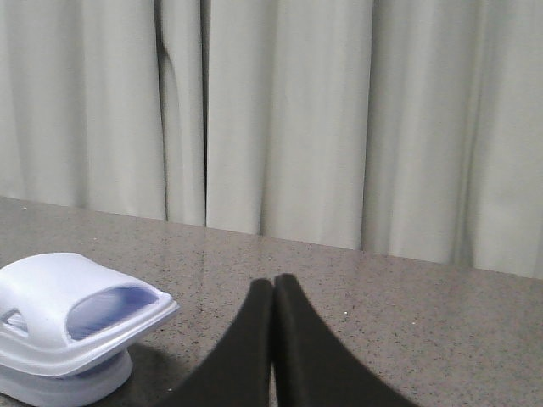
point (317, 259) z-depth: 0.609 m.
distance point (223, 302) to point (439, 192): 0.363 m.
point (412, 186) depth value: 0.625 m.
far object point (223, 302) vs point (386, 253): Point (386, 253).
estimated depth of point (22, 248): 0.579 m.
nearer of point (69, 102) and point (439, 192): Point (439, 192).
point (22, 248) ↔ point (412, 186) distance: 0.564 m.
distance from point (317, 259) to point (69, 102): 0.518 m.
